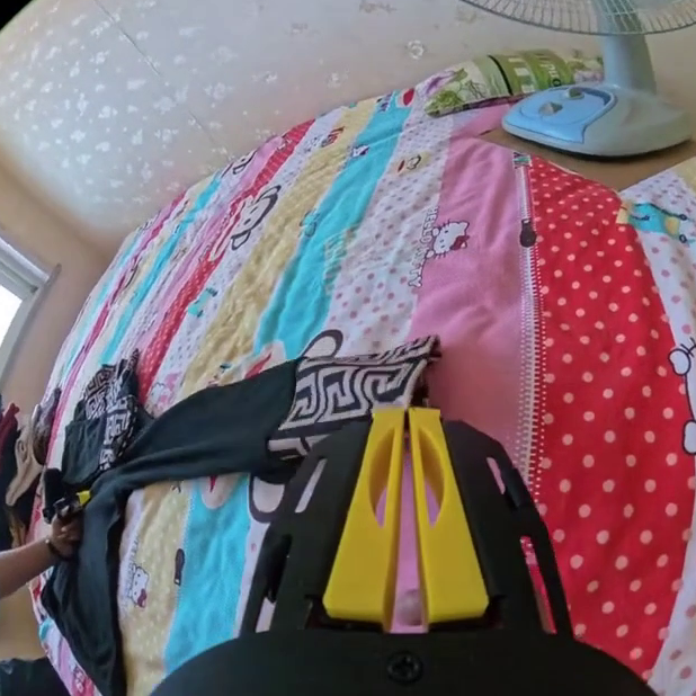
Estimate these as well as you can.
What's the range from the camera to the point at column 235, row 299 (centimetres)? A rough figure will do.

44 centimetres

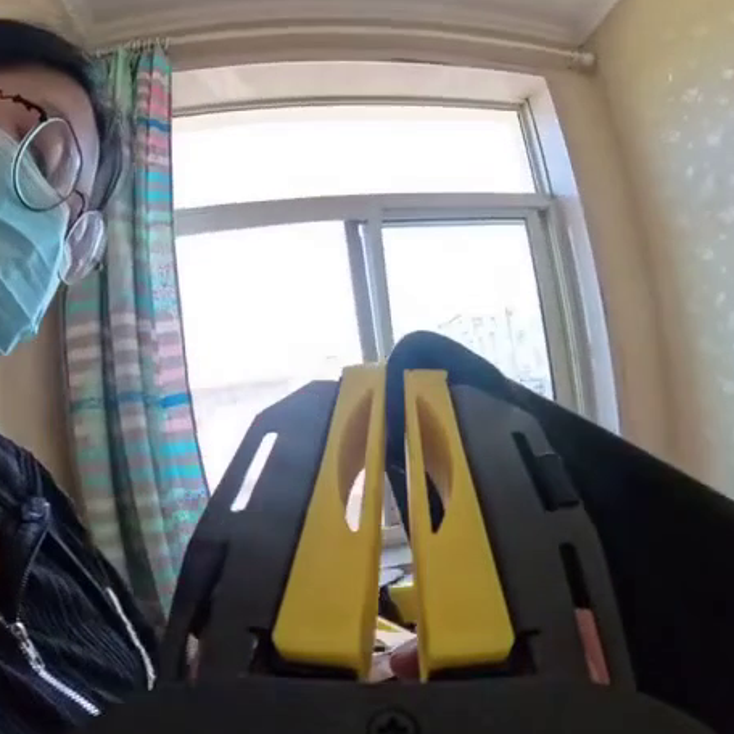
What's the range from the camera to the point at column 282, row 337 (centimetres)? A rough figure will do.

163 centimetres

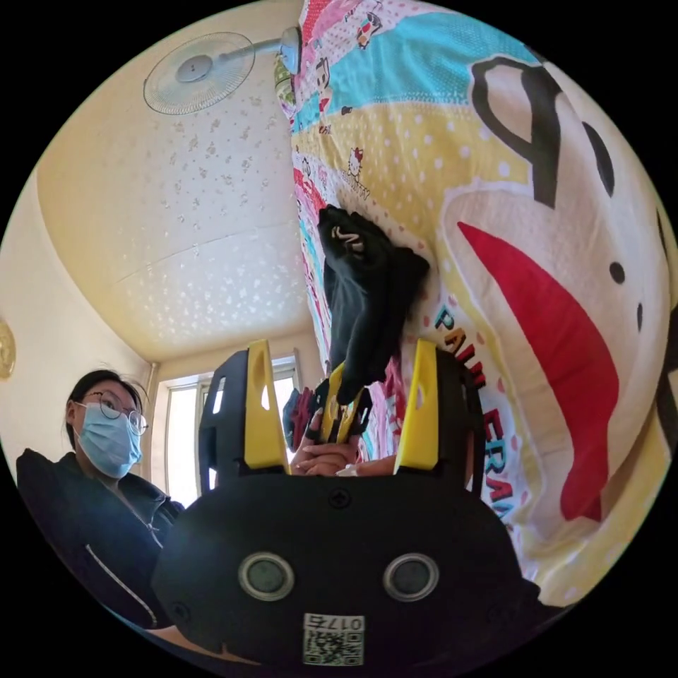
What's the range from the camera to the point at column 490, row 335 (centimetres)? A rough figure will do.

8 centimetres

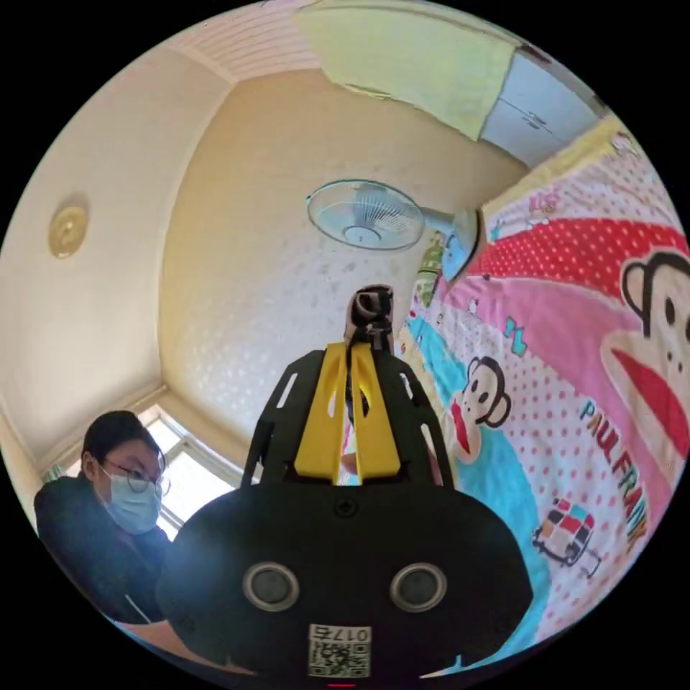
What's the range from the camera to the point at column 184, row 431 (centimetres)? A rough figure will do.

171 centimetres

